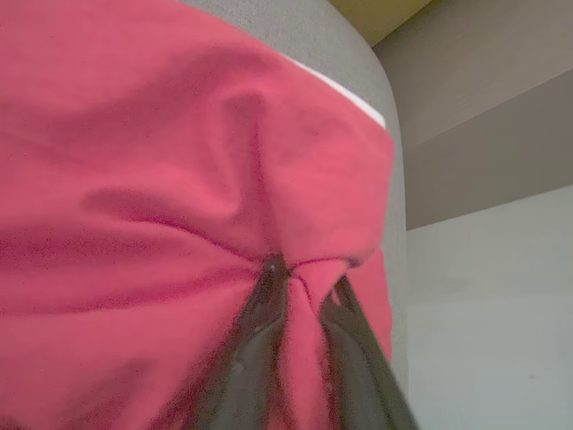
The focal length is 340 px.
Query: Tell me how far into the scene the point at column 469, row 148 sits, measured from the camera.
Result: 16.2 in
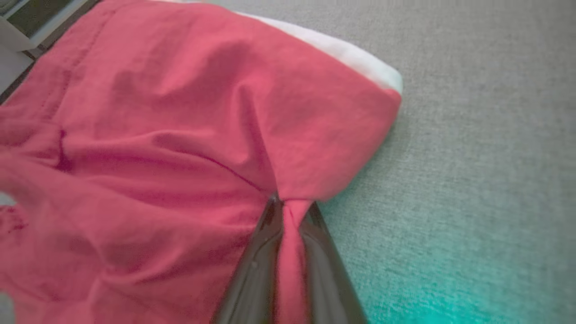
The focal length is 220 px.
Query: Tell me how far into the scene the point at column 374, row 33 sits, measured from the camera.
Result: 5.2 in
